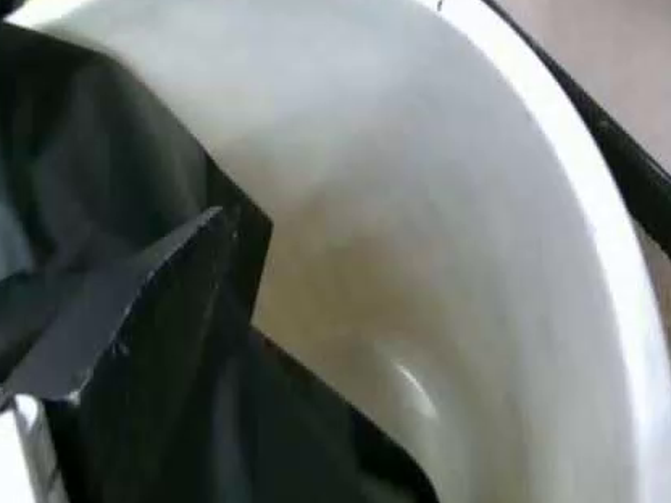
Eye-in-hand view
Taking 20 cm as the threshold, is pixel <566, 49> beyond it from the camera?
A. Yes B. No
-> A. Yes
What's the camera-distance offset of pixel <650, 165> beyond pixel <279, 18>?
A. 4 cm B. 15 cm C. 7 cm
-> B. 15 cm
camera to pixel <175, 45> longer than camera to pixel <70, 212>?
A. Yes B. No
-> A. Yes
